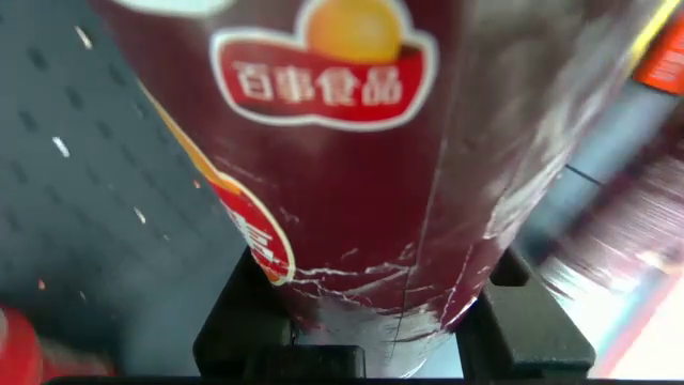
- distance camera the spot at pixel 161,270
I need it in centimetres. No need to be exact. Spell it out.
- Thirty centimetres.
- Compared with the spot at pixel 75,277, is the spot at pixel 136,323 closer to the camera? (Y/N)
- N.
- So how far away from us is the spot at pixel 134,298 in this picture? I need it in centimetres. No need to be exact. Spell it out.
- Thirty centimetres.
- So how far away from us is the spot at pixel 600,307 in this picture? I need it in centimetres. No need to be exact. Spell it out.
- Twenty-eight centimetres.
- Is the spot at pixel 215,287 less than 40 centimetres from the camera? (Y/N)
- Y.
